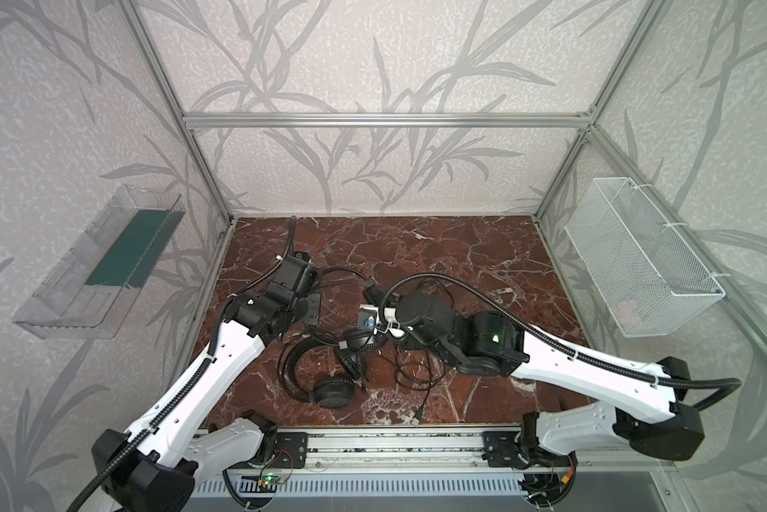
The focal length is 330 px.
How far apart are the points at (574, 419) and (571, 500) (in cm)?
28.3
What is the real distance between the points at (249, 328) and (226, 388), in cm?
8.6
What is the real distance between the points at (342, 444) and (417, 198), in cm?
82.7
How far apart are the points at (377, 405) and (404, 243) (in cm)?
54.3
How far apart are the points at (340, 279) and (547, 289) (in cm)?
65.7
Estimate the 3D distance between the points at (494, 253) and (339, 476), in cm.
80.3
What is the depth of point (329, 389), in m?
0.763
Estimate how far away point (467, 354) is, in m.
0.451
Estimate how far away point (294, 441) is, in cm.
76.0
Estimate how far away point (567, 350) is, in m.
0.423
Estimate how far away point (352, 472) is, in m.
0.730
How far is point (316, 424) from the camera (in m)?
0.791
